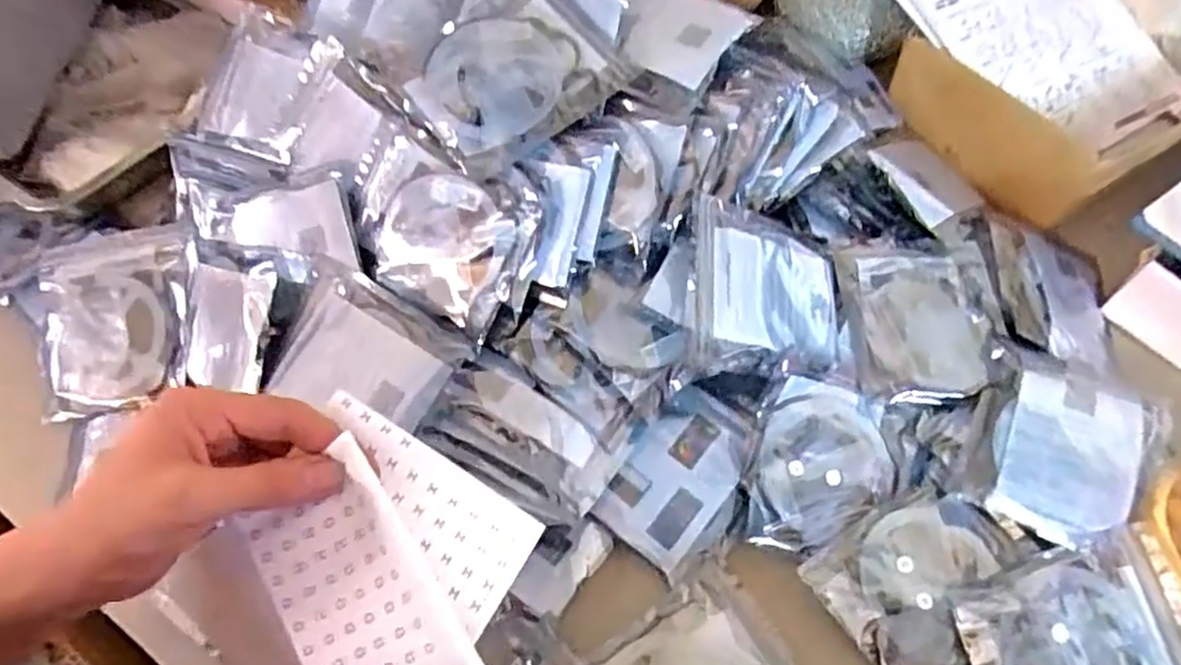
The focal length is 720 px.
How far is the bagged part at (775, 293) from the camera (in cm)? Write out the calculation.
Edges: (715, 197), (715, 371)
Real size ≈ 12.9 cm
Apparent size = 371 − 197 = 174 px
Depth = focal length × real size / apparent size = 720 × 12.9 / 174 = 53.4 cm
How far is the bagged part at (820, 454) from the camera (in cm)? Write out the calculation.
Edges: (805, 376), (806, 552)
Real size ≈ 12.6 cm
Apparent size = √((806 − 805)² + (552 − 376)²) = 176 px
Depth = focal length × real size / apparent size = 720 × 12.6 / 176 = 51.5 cm
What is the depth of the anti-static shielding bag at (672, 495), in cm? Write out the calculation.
Edges: (737, 412), (629, 546)
Real size ≈ 12.5 cm
Apparent size = √((737 − 629)² + (546 − 412)²) = 172 px
Depth = focal length × real size / apparent size = 720 × 12.5 / 172 = 52.3 cm
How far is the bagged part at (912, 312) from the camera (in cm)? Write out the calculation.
Edges: (912, 248), (912, 402)
Real size ≈ 12.0 cm
Apparent size = 402 − 248 = 154 px
Depth = focal length × real size / apparent size = 720 × 12.0 / 154 = 56.1 cm
